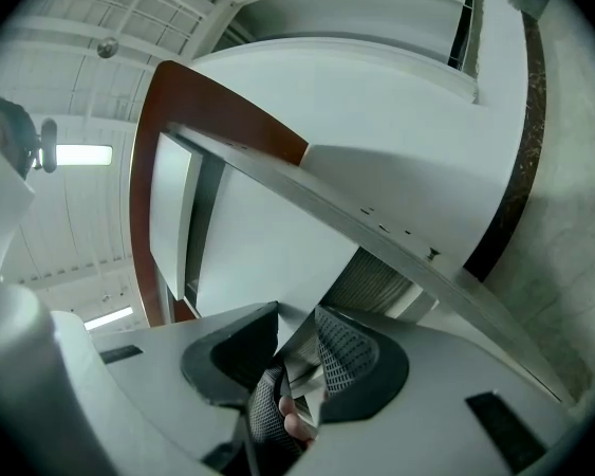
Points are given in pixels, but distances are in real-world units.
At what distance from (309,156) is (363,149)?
17.1 cm

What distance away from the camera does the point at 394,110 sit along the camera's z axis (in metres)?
0.32

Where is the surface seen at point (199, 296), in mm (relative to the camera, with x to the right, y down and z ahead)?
(-116, 71, 168)

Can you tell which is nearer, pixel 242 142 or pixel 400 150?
pixel 242 142

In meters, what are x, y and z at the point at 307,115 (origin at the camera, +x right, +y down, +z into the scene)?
(0.032, -0.407, 0.447)

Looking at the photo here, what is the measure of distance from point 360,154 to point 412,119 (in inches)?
7.01

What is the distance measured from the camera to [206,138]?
11.3cm

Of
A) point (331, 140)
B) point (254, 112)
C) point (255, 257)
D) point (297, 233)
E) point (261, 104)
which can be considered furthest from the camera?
point (261, 104)

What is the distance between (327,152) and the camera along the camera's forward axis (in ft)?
1.46

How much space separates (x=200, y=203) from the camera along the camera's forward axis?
138mm

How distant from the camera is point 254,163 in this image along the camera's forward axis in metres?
0.09

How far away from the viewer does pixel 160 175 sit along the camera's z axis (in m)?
0.14

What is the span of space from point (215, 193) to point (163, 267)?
6.25 inches

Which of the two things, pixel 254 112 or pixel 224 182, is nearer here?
pixel 224 182

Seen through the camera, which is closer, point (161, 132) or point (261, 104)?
point (161, 132)

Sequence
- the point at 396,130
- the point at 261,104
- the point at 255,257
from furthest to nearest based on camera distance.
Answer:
1. the point at 261,104
2. the point at 396,130
3. the point at 255,257

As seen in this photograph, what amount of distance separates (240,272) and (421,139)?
50.0 centimetres

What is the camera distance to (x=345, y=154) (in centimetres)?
42.0

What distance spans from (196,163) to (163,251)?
0.453 feet

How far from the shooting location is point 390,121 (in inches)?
13.10

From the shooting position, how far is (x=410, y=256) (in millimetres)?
61

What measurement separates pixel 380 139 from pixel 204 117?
0.42 m

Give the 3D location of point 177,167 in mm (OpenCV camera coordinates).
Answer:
(-112, -63, 118)
